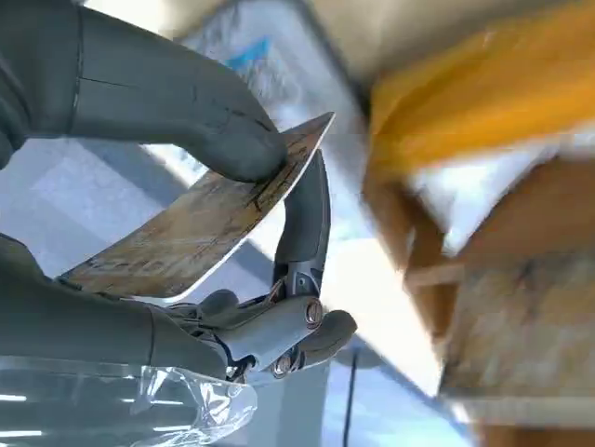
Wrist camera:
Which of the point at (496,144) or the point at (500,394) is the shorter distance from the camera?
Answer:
The point at (500,394).
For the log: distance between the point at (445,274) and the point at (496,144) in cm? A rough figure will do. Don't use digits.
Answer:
Four centimetres.
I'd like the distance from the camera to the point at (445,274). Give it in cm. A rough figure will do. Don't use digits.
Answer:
Twelve centimetres.
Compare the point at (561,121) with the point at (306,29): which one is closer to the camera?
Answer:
The point at (561,121).
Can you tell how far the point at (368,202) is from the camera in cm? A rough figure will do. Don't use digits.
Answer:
Twelve centimetres.
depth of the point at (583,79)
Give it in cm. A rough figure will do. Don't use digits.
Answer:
Nine centimetres.
